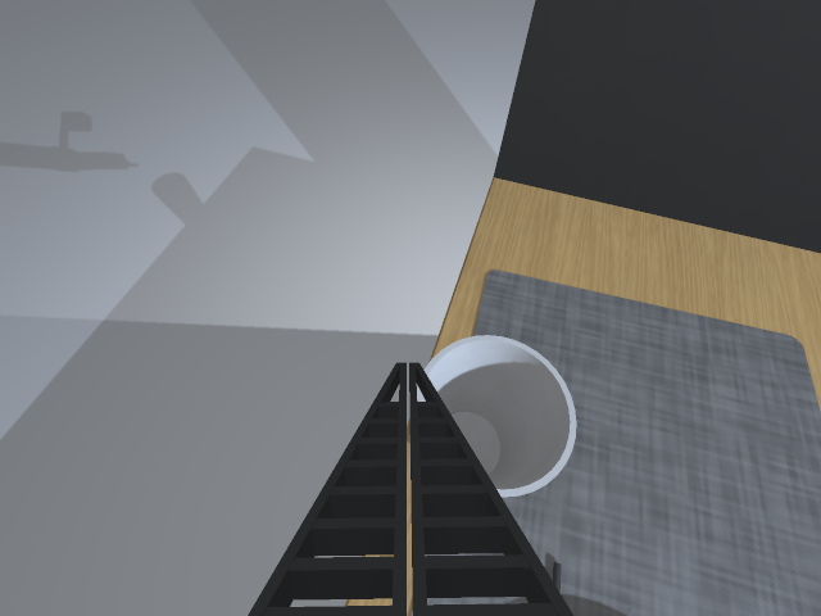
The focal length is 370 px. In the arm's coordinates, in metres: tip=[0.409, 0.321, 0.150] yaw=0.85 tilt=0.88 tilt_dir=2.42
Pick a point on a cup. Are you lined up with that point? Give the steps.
Cup: at (507, 410)
Where the gripper would land if lowered vertically: (409, 443)
Error right in the picture ≈ 0.065 m
Error up in the picture ≈ 0.013 m
Picture right, in the arm's axes = (cos(yaw), sin(yaw)) = (cos(0.85), sin(0.85)) = (0.660, 0.751)
Picture up, in the arm's axes = (-sin(yaw), cos(yaw)) = (-0.751, 0.660)
Move = error right · picture right + error up · picture up = 0.065 · (0.660, 0.751) + 0.013 · (-0.751, 0.660) = (0.033, 0.057) m
Goal = tip + move = (0.409, 0.321) + (0.033, 0.057) = (0.442, 0.378) m
Distance to move = √(0.033² + 0.057²) = 0.066 m
Lined up (within 0.02 m)? 0.066 ≥ 0.02, so no
